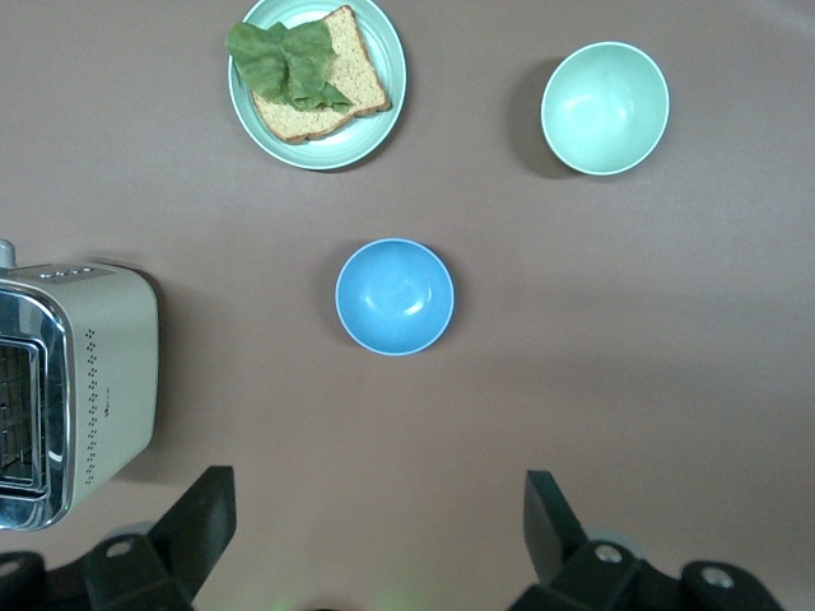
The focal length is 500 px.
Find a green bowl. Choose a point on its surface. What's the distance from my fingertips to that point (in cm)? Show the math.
Where the fingertips would meet: pixel (380, 497), depth ≈ 16.4 cm
Green bowl: pixel (604, 108), depth ≈ 55.9 cm
Forward = object depth - fingertip depth = 55.9 - 16.4 = 39.5 cm
Right of the fingertips ≈ 23.0 cm
Down from the fingertips ≈ -29.3 cm
Distance = √(forward² + right² + down²) = √(39.5² + 23.0² + (-29.3)²) = 54.3 cm
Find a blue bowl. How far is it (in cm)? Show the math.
Location: (395, 285)
Edges: (335, 297), (453, 297)
Span in pixels = 453 - 335 = 118 px
Real span ≈ 13.8 cm
Depth = focal length · real span / span in pixels = 500 · 13.8 / 118 = 58.5 cm
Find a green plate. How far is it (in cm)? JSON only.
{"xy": [363, 134], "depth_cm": 57.1}
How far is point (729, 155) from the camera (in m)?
0.576
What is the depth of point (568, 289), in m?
0.608
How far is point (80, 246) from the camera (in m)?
0.608
